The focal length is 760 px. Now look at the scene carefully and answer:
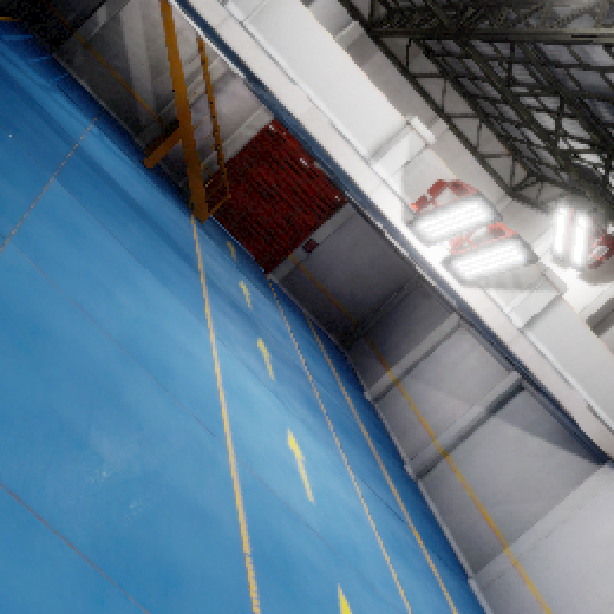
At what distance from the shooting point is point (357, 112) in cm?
1308

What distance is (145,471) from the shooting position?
7.92 meters

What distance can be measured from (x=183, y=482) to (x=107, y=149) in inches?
486

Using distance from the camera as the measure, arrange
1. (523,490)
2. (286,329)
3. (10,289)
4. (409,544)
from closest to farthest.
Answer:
1. (10,289)
2. (409,544)
3. (523,490)
4. (286,329)

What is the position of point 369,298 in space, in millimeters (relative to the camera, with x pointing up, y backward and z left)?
(519, -27693, -2070)

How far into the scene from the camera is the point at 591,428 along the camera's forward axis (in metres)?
16.1

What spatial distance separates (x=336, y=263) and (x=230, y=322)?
37.0ft

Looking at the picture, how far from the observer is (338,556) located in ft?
37.2

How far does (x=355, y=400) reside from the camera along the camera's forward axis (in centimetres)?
2250

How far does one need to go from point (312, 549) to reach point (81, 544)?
5002mm

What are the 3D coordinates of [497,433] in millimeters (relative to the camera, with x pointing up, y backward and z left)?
(-2826, -20056, -4467)

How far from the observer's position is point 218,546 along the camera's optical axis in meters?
8.21

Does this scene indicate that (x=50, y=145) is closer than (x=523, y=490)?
Yes

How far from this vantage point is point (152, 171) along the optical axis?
22.2 m

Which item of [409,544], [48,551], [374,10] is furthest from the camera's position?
[374,10]

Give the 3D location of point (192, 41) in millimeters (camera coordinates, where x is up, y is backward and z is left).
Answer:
(8701, -23284, 3746)

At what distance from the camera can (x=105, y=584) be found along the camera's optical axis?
6.04 meters

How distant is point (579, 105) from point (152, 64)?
12856 millimetres

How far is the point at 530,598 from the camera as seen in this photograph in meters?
16.2

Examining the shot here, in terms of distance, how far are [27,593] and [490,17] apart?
15473 mm

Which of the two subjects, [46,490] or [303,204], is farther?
[303,204]

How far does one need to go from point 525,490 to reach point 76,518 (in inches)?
544
